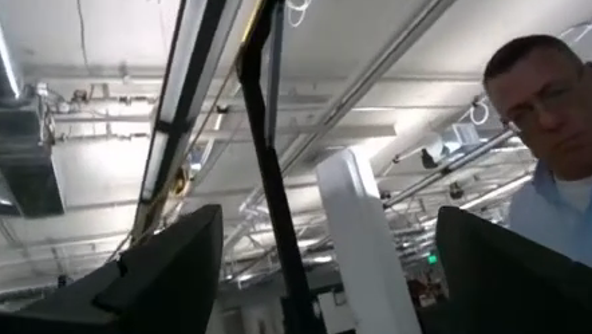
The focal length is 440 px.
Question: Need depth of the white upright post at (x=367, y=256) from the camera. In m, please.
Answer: 3.73 m.

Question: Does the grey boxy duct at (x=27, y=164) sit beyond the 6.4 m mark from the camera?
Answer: No.

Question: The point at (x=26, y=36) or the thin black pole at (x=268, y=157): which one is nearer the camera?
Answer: The thin black pole at (x=268, y=157).

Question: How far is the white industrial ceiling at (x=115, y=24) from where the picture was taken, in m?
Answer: 2.48 m.

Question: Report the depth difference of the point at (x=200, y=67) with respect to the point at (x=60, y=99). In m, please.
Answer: -0.85 m.

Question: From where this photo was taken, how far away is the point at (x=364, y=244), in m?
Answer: 3.79 m.

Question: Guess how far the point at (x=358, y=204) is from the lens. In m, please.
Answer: 3.96 m.

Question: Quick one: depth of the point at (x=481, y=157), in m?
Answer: 4.84 m.

